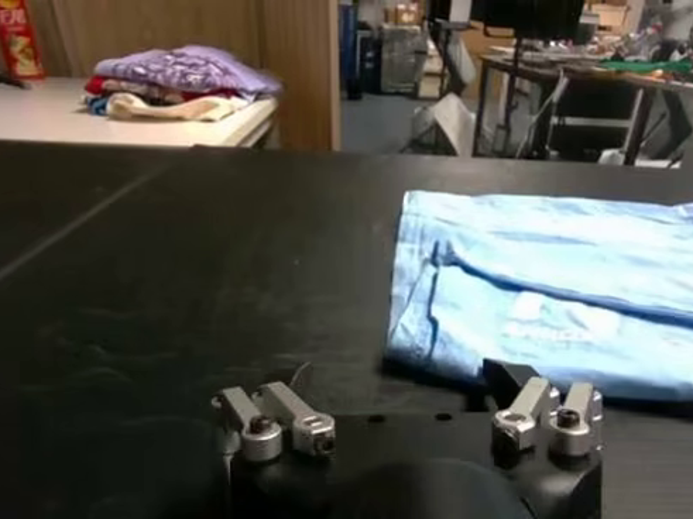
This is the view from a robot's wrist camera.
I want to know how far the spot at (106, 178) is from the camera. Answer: It's about 49 centimeters away.
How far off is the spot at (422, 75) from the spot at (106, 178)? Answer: Close to 561 centimeters.
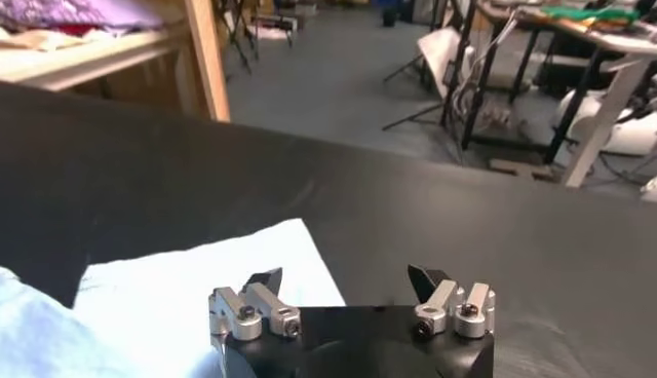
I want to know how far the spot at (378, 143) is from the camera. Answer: It's about 213 centimeters away.
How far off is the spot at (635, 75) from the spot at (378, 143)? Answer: Close to 126 centimeters.
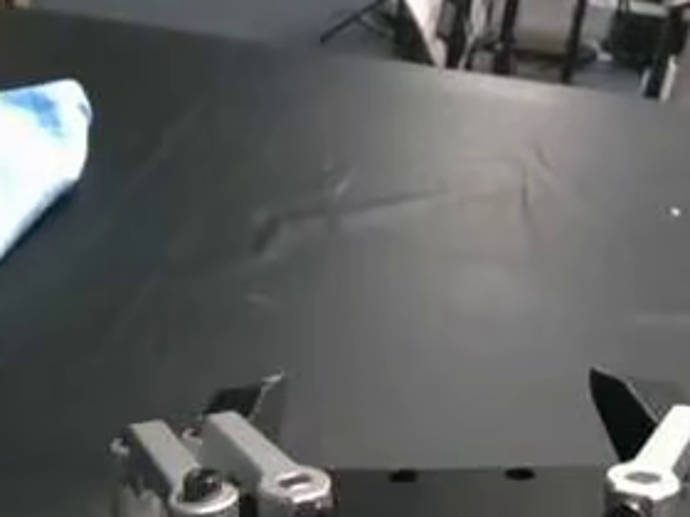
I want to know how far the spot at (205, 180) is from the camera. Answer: It's about 51 centimeters away.
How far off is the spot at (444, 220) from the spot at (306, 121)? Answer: Close to 16 centimeters.
